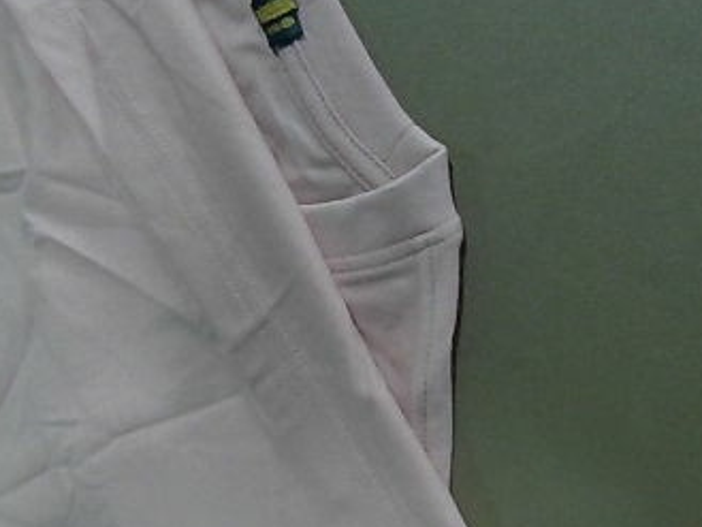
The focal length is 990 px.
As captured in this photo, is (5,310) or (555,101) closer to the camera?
(555,101)

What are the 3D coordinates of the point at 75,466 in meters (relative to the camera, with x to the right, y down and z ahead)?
(-0.086, 0.064, 0.322)

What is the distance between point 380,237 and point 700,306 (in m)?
0.089

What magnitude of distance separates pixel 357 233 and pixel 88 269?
91mm

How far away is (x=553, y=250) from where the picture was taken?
10.16 inches

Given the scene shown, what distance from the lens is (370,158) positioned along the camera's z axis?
27.9 cm

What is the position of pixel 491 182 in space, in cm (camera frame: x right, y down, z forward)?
(3.8, -2.2, 26.4)

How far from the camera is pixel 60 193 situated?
0.320 meters

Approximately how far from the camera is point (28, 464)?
12.94 inches

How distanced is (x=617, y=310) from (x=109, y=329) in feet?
0.515

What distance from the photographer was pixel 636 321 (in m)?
0.250

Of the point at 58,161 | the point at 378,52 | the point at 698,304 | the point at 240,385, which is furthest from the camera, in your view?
the point at 58,161

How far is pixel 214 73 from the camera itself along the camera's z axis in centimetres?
29.5

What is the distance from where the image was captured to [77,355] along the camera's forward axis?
32.0 centimetres

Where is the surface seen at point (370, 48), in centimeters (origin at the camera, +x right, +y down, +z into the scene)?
(0.6, -6.0, 27.7)

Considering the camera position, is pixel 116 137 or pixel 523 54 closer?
pixel 523 54

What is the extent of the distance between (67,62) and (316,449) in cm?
14.2

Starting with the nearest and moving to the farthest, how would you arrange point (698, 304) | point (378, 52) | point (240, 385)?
point (698, 304)
point (378, 52)
point (240, 385)

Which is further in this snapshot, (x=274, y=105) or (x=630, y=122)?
(x=274, y=105)

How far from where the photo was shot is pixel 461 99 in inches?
10.51

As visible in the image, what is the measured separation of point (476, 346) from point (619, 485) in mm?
53

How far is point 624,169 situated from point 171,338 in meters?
0.145

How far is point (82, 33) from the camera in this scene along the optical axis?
31.4cm
